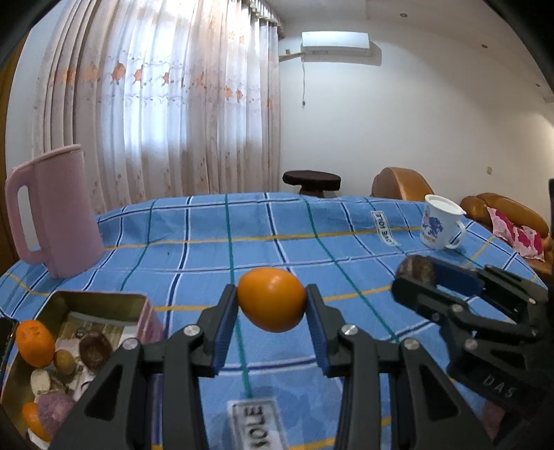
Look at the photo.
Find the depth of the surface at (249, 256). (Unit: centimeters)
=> 32.4 centimeters
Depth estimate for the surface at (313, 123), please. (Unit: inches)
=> 87.7 inches
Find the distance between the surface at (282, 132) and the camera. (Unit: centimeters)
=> 236.1 centimeters
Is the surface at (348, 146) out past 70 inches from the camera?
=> yep
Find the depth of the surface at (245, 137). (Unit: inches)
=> 72.0 inches
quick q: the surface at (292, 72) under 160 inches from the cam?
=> yep
